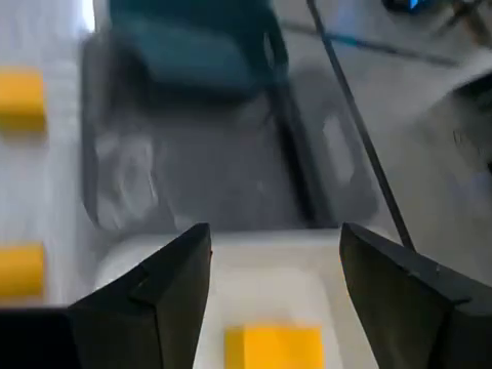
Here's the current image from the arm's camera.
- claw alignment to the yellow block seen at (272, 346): right by 1.1 cm; down by 12.1 cm
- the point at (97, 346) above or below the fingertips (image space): below
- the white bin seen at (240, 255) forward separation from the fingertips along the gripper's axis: 13.1 cm
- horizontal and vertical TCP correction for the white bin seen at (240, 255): left by 1.0 cm; down by 8.9 cm
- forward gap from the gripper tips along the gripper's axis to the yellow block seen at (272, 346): 7.1 cm
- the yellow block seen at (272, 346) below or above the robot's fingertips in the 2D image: below
